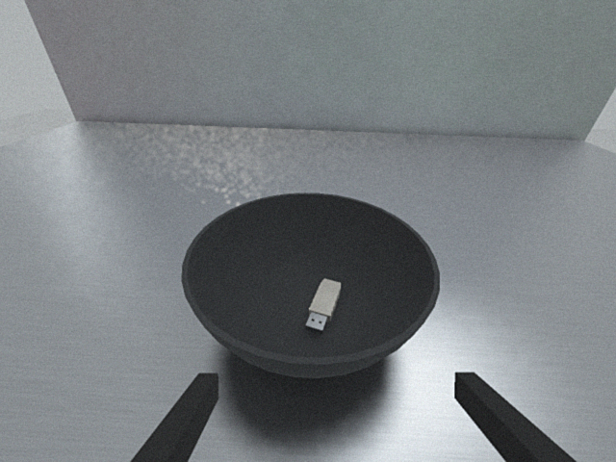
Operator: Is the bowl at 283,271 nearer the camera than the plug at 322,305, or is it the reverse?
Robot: The plug.
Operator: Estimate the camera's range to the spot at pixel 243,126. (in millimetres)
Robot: 633 mm.
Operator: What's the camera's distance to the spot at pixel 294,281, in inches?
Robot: 8.9 in.
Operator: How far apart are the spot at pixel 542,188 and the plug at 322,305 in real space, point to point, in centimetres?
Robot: 39.8 cm.
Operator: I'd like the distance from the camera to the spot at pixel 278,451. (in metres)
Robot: 0.137 m.
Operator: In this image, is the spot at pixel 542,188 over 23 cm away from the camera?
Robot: Yes.
